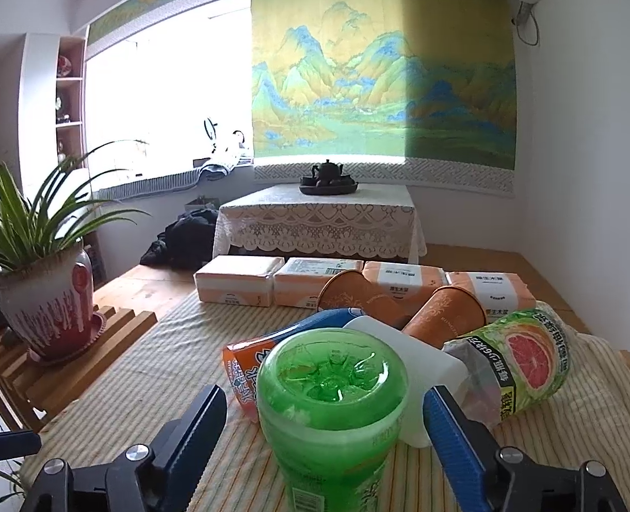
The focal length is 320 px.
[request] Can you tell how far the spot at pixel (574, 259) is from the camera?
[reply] Estimated at 0.995 metres.
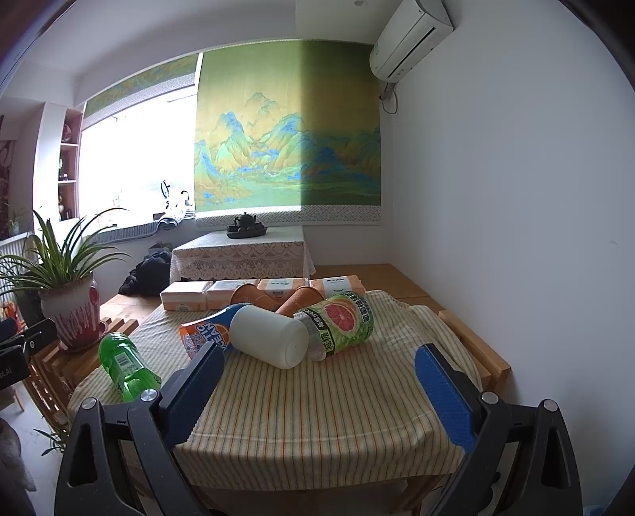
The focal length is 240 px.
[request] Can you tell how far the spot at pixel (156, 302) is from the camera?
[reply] Estimated at 1.238 metres.
